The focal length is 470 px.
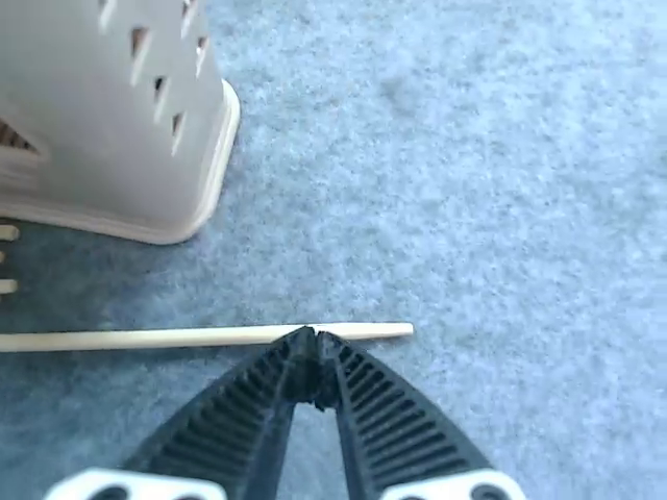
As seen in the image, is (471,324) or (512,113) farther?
(512,113)

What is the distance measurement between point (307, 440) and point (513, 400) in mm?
71

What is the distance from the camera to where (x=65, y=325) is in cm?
15.9

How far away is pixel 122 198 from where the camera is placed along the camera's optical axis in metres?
0.142

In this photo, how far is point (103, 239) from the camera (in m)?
0.169

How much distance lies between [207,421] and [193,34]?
0.104 meters

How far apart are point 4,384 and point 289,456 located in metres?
0.095

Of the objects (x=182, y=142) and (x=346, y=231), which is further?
(x=346, y=231)

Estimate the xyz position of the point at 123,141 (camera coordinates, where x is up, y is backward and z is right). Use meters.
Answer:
(0.026, -0.113, -0.053)

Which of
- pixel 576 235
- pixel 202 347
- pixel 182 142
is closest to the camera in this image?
pixel 182 142

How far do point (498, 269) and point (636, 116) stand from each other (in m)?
0.096

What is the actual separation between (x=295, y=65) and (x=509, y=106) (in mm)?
91

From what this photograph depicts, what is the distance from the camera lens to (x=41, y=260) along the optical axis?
0.540ft

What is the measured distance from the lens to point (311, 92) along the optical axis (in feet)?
0.631

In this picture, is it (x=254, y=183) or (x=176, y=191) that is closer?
(x=176, y=191)

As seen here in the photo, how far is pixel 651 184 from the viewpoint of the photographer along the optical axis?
0.625 ft

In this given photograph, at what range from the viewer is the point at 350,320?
16.6 cm

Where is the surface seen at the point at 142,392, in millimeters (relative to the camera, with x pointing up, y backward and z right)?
(-46, -154, -67)

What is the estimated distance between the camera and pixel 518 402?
0.531 feet

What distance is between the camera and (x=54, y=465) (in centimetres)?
14.6

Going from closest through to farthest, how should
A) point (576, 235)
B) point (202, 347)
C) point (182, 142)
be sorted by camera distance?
point (182, 142) < point (202, 347) < point (576, 235)

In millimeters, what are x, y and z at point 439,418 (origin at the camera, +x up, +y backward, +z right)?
(-33, -92, 18)

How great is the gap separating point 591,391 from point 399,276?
0.254 ft
